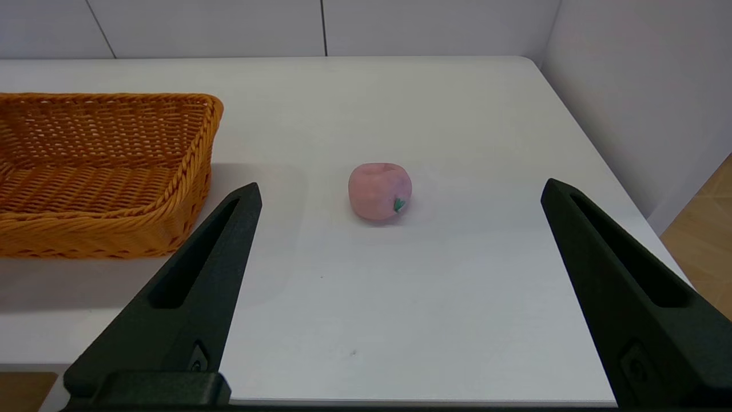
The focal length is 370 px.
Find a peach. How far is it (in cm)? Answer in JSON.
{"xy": [379, 190], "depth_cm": 36.0}
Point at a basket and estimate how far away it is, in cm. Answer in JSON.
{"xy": [103, 171], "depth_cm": 45.2}
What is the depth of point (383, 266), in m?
0.350
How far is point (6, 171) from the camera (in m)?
0.447
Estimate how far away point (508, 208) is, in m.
0.398
